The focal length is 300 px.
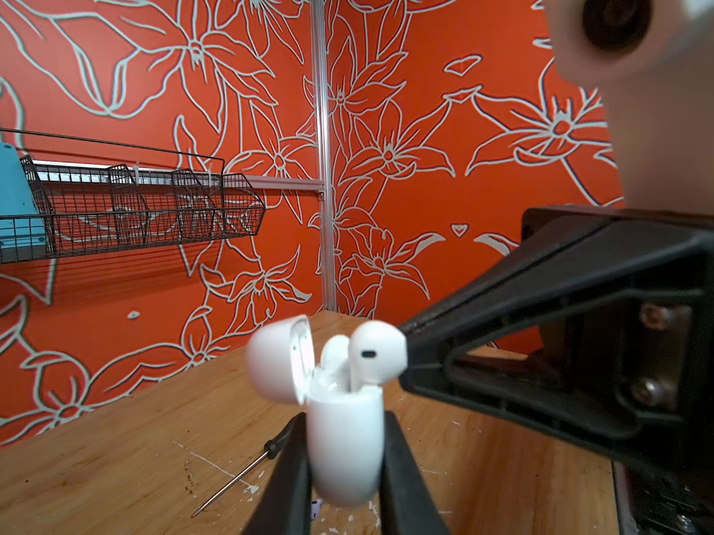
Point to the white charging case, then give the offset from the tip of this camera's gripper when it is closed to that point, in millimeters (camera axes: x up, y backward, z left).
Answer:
(342, 445), offset (9, 24, -2)

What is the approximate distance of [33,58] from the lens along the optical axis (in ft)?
1.42

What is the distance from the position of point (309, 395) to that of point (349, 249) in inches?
36.79

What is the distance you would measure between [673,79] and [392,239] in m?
0.83

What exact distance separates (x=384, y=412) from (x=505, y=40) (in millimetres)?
834

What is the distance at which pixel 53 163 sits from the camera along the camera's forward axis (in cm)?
44.6

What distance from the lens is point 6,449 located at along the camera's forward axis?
43.1 cm

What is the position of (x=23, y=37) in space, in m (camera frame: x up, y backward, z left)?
(0.330, -0.424, 0.513)

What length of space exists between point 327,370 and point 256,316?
0.80 m

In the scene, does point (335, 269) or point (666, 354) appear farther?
point (335, 269)

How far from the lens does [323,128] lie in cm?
97.2

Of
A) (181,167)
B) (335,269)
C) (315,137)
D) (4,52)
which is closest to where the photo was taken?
(4,52)

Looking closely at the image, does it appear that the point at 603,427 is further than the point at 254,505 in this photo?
No

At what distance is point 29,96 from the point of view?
1.424 feet

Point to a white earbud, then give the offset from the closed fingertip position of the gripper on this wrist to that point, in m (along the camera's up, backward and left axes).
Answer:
[375,355], offset (0.026, 0.014, -0.010)

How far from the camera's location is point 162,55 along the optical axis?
57.9cm

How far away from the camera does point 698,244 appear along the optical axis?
0.243 ft

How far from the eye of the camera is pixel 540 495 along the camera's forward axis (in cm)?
35.8

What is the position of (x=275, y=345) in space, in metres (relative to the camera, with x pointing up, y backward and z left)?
(-0.020, -0.084, 0.023)
